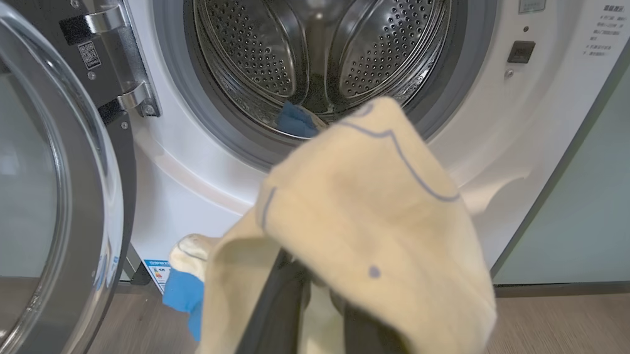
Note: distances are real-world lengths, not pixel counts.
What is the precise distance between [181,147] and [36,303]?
207mm

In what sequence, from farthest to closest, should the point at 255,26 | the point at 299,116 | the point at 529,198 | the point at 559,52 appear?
1. the point at 255,26
2. the point at 299,116
3. the point at 529,198
4. the point at 559,52

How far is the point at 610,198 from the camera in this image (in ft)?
1.315

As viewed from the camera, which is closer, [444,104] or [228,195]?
[444,104]

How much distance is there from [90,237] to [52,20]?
0.164 meters

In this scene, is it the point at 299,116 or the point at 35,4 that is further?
the point at 299,116

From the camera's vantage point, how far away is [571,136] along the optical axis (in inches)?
13.30

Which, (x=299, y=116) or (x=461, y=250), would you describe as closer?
(x=461, y=250)

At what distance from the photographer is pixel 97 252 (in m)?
0.219

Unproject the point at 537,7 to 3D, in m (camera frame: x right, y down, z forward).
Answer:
(0.204, -0.156, 0.269)

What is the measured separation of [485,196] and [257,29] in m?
0.525

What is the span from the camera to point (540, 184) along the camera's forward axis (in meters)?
0.385

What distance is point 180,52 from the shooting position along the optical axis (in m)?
0.307

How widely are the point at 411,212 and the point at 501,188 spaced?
378mm

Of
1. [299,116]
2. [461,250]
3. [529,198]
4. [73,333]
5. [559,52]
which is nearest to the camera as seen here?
[461,250]

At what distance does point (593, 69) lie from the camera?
287 millimetres

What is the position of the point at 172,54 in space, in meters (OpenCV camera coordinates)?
(-0.143, -0.123, 0.308)

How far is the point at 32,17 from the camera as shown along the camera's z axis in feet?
0.675

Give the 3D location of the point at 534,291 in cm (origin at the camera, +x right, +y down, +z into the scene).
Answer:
(44.9, 23.6, 60.6)

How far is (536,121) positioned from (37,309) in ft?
1.643

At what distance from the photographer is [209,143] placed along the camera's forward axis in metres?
0.379

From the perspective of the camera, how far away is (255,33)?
0.628m

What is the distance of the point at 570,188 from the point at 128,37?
0.547 meters
